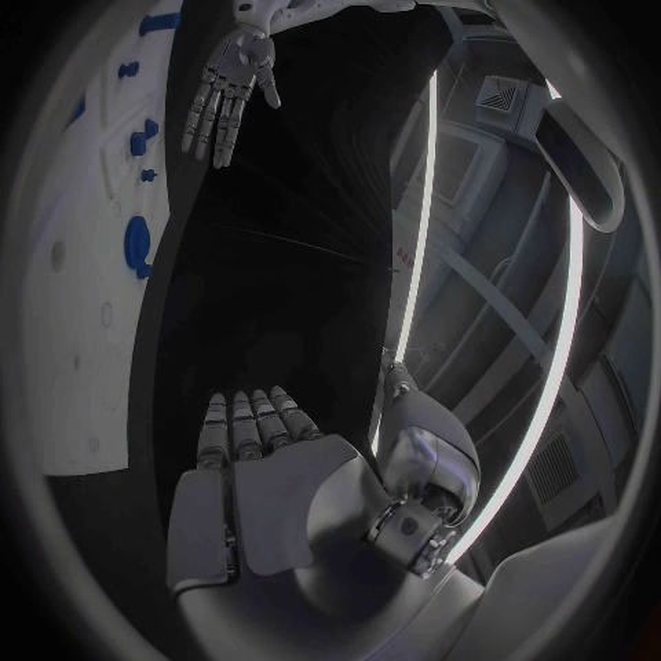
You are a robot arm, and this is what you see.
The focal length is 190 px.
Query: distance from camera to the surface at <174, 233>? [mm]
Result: 357 mm
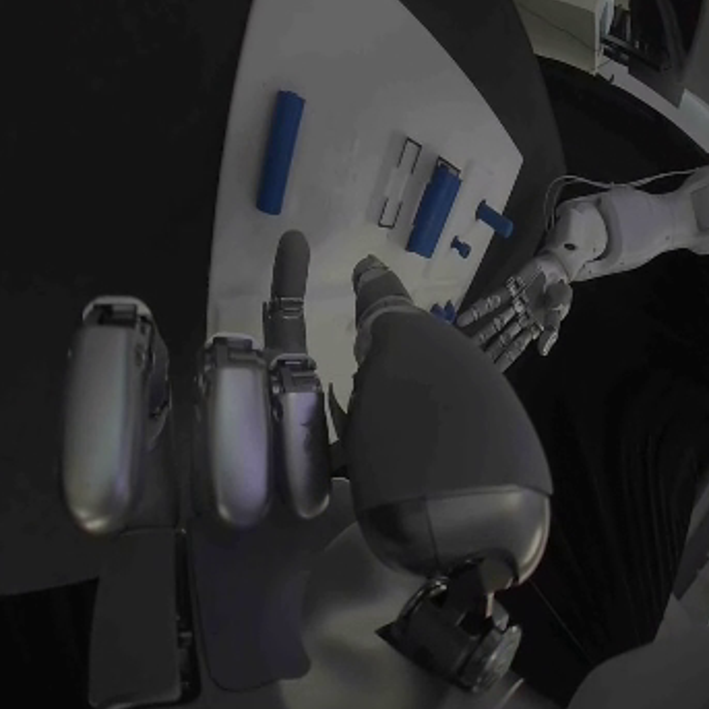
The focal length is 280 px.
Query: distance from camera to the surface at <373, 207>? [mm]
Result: 196 mm
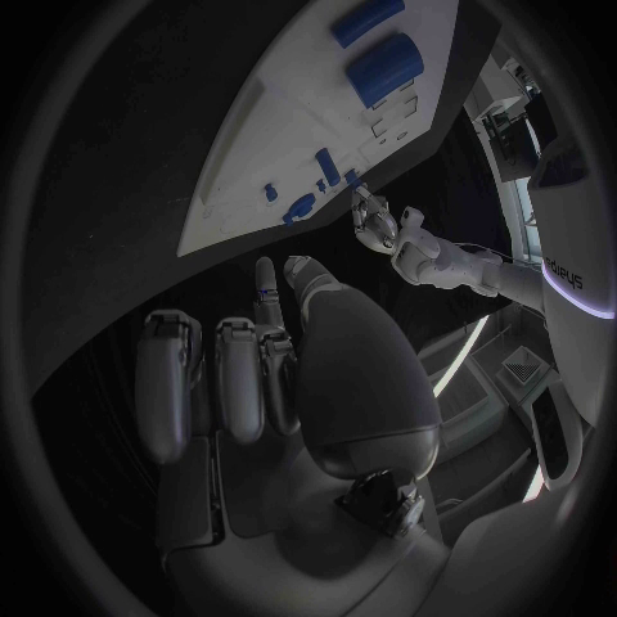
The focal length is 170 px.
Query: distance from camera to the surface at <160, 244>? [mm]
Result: 158 mm
